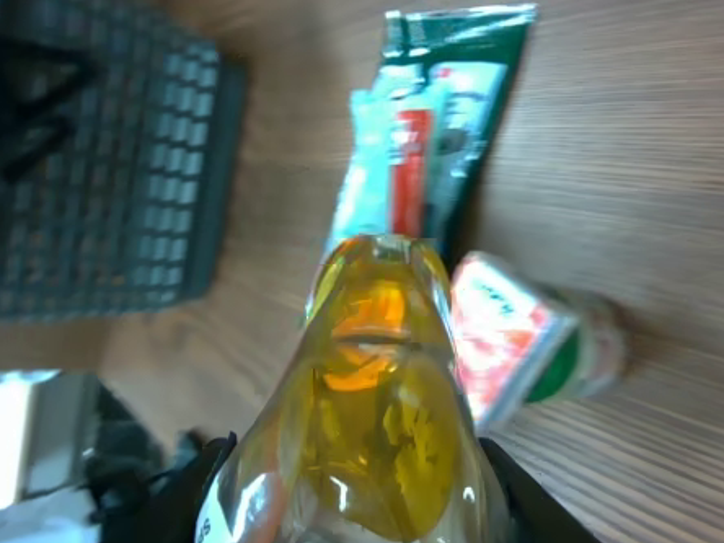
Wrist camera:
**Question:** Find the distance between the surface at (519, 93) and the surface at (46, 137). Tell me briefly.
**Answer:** About 37.5 centimeters.

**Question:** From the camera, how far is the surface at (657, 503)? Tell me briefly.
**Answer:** About 28.9 centimeters from the camera.

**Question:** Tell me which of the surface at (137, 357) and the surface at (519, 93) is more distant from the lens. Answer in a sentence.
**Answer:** It would be the surface at (137, 357).

